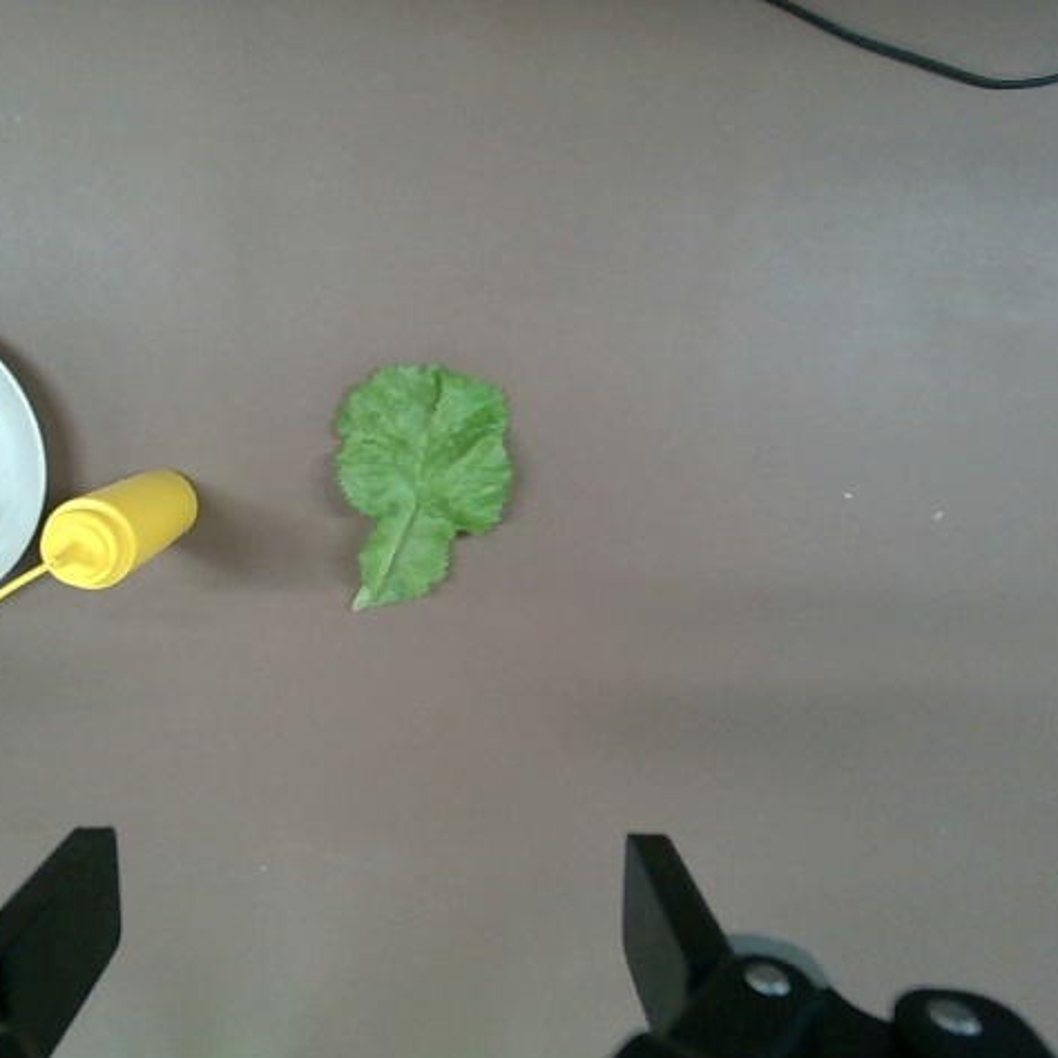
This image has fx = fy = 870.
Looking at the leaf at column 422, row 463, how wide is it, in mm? 105 millimetres
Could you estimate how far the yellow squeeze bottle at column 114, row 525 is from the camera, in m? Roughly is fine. 0.44 metres
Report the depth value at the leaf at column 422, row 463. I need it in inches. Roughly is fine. 22 inches
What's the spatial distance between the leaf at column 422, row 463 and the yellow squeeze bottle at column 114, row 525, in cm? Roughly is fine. 20 centimetres
